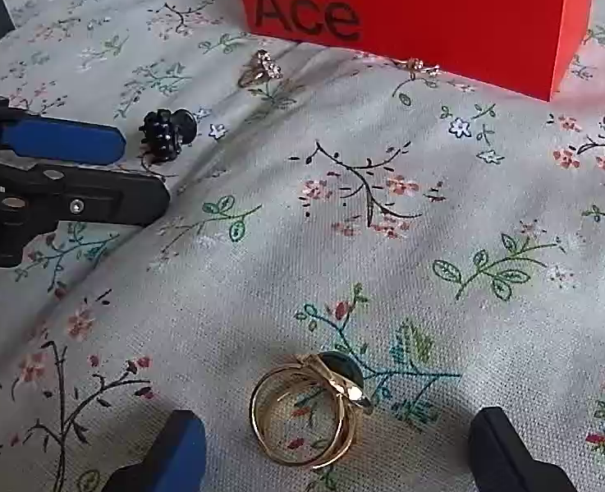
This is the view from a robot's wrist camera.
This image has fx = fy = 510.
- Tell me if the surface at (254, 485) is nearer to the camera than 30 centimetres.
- yes
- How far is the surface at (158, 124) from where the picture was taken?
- Maybe 20.9 centimetres.
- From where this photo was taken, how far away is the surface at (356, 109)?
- Its depth is about 20.0 centimetres.
